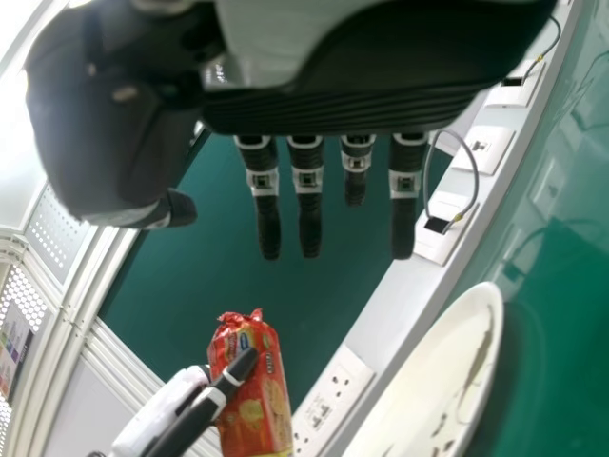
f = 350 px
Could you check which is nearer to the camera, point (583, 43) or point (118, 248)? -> point (583, 43)
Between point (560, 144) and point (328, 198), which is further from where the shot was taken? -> point (328, 198)
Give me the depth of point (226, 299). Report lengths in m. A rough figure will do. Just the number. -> 0.72
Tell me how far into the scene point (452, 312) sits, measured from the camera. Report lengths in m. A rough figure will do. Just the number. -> 0.35
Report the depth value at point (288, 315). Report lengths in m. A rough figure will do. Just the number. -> 0.68
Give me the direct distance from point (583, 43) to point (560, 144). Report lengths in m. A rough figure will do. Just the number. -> 0.24
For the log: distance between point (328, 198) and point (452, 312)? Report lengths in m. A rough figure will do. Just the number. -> 0.43
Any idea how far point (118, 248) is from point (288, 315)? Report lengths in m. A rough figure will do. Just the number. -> 0.48
